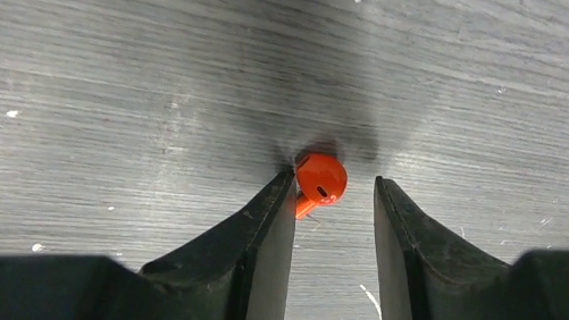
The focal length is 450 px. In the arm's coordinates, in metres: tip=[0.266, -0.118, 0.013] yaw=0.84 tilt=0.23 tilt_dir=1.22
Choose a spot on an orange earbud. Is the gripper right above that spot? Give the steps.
Orange earbud: pixel (321, 175)
Spot straight below the gripper: (332, 182)
Gap right in the image ≈ -0.005 m
Gap up in the image ≈ 0.008 m
Image right, in the arm's axes = (cos(yaw), sin(yaw)) = (cos(0.84), sin(0.84)) = (0.667, 0.745)
Image up, in the arm's axes = (-sin(yaw), cos(yaw)) = (-0.745, 0.667)
Move = gap right × image right + gap up × image up = -0.005 × (0.667, 0.745) + 0.008 × (-0.745, 0.667) = (-0.009, 0.002) m
New position = tip + move = (0.266, -0.118) + (-0.009, 0.002) = (0.257, -0.116) m
Distance to move = √((-0.009)² + 0.002²) = 0.009 m
Lined up (within 0.02 m)? 0.009 < 0.02, so yes
